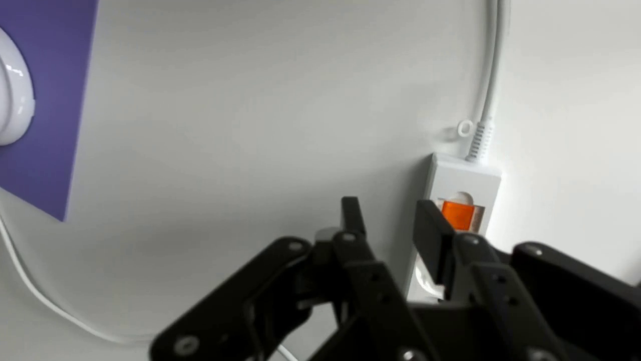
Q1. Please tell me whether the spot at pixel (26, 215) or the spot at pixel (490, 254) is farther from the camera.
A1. the spot at pixel (26, 215)

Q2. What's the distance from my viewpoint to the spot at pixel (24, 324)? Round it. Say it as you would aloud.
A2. fifty-one centimetres

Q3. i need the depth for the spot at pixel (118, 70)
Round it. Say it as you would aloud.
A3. thirty-six centimetres

